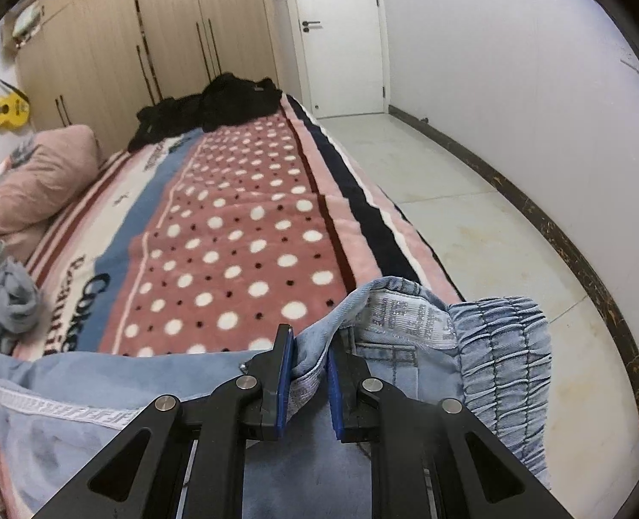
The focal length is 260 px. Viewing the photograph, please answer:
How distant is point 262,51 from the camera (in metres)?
1.341

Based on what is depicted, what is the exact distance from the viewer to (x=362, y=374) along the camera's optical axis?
83 millimetres

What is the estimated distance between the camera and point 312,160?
1.437 feet

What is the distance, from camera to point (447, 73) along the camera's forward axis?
133.0 cm

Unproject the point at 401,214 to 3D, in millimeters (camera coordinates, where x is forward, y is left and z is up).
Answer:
(328, -107, 59)

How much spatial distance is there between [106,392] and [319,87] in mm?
2630

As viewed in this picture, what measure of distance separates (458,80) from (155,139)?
1.776 metres

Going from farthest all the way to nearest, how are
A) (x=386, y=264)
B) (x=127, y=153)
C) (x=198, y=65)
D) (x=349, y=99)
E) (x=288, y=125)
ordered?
(x=349, y=99), (x=198, y=65), (x=127, y=153), (x=288, y=125), (x=386, y=264)

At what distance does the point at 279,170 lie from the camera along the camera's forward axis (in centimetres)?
41.7

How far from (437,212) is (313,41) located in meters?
1.917

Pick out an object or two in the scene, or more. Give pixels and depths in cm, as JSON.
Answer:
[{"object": "elastic waistband", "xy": [503, 352], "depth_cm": 11.6}]

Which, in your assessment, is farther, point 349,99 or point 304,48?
point 349,99

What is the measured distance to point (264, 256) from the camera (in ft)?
0.881

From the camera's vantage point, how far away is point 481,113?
3.958 feet

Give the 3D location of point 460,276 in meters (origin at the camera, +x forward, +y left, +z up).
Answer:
(0.895, -0.537, -0.060)

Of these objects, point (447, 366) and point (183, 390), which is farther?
point (183, 390)

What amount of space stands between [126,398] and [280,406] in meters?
0.186

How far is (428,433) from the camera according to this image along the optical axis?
5.7cm
